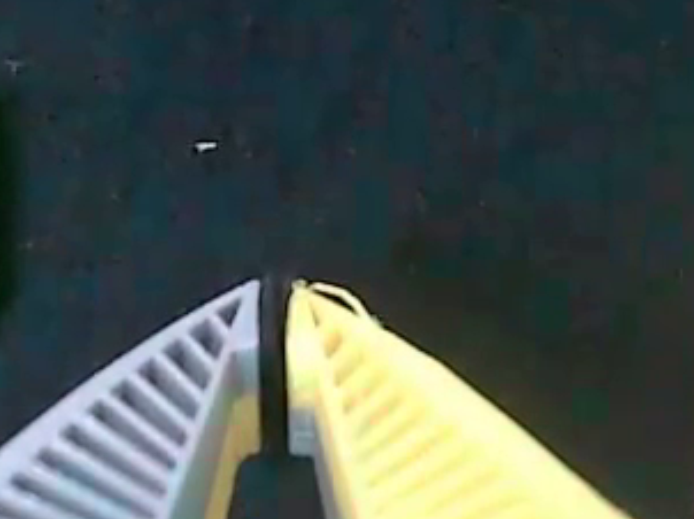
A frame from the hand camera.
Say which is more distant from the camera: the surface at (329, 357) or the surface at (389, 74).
the surface at (389, 74)

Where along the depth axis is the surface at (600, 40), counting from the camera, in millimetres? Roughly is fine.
around 171 millimetres

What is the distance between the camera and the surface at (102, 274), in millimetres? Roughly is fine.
around 160 millimetres

